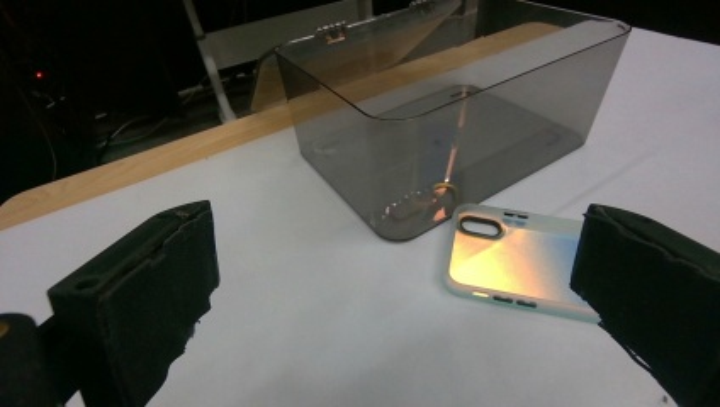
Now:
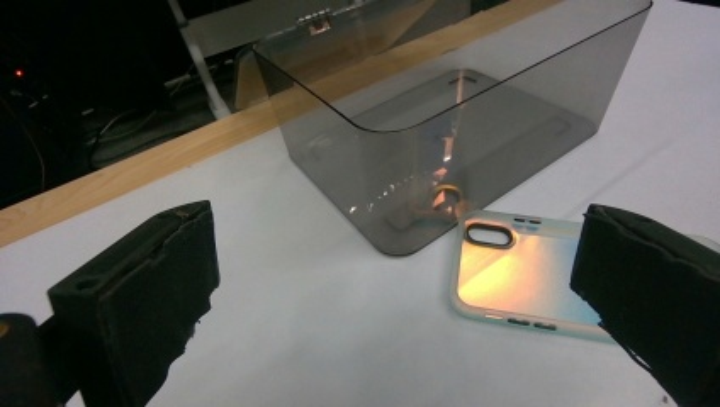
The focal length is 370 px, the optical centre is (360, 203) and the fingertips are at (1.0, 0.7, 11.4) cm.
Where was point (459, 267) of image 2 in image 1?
[452, 252]
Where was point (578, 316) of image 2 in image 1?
[558, 297]
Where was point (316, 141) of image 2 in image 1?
[328, 139]
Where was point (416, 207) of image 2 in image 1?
[416, 199]
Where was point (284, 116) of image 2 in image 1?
[299, 117]
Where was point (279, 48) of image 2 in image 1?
[298, 53]
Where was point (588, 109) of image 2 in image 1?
[575, 123]
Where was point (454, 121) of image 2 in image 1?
[454, 128]
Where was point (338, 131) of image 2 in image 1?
[349, 130]
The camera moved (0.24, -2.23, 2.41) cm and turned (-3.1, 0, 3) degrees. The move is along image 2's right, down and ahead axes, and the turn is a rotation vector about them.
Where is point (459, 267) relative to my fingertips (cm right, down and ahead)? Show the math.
In image 1: (452, 252)
Lens distortion: small
With the camera's turn undone = (452, 252) rotated by (3.1, 0, -3) degrees = (453, 227)
Disparity in y = 227 - 267 = -40 px
Pixels from centre = 227 - 203 = 24 px
Depth = (focal length · move down - pixels from centre · move ahead) / disparity = (370 · (-2.23) - 24 · 2.41) / (-40) = (-825.1 - 57.84) / (-40) = -882.94 / (-40) = 22.1 cm
Right of the camera = (x - centre x) · depth / focal length = (459 - 360) · 22.1 / 370 = 5.9 cm
Down from the camera = (y - centre y) · depth / focal length = (267 - 203) · 22.1 / 370 = 3.8 cm
From the fingertips = (right, down, depth) - fingertips = (5.9, 3.8, 22.1) - (1.0, 0.7, 11.4) = (4.9, 3.1, 10.7) cm
Between the fingers? no
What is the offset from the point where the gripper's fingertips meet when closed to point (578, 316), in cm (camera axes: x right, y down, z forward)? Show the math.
In image 1: (558, 297)
Lens distortion: small
With the camera's turn undone = (558, 297) rotated by (3.1, 0, -3) degrees = (560, 266)
Disparity in y = 266 - 316 = -50 px
Pixels from centre = 266 - 203 = 63 px
Depth = (focal length · move down - pixels from centre · move ahead) / disparity = (370 · (-2.23) - 63 · 2.41) / (-50) = (-825.1 - 151.83) / (-50) = -976.93 / (-50) = 19.5 cm
Right of the camera = (x - centre x) · depth / focal length = (578 - 360) · 19.5 / 370 = 11.5 cm
Down from the camera = (y - centre y) · depth / focal length = (316 - 203) · 19.5 / 370 = 6.0 cm
From the fingertips = (right, down, depth) - fingertips = (11.5, 6.0, 19.5) - (1.0, 0.7, 11.4) = (10.5, 5.3, 8.1) cm
Between the fingers? no
